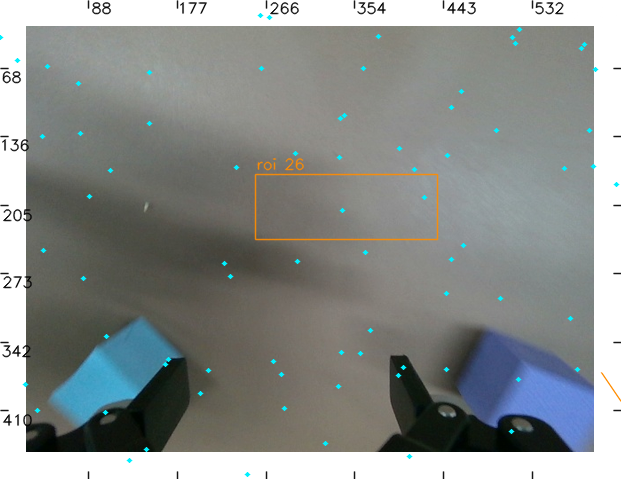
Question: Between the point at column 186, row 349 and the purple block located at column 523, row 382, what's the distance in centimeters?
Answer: 26.5 cm.

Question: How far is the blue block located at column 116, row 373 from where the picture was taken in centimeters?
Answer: 24.7 cm.

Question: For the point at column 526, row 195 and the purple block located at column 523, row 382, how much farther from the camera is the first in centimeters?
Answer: 3.4 cm.

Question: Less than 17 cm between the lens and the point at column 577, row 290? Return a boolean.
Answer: False

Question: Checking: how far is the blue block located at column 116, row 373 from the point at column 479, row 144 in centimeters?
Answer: 31.6 cm.

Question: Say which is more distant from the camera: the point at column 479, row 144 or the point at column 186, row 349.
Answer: The point at column 186, row 349.

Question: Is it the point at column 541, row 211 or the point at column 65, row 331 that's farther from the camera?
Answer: The point at column 65, row 331.

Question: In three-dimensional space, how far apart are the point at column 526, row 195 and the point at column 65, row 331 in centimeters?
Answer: 41.0 cm.

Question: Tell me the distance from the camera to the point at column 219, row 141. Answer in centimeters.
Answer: 27.1 cm.

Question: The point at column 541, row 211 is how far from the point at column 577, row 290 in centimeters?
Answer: 7.1 cm.

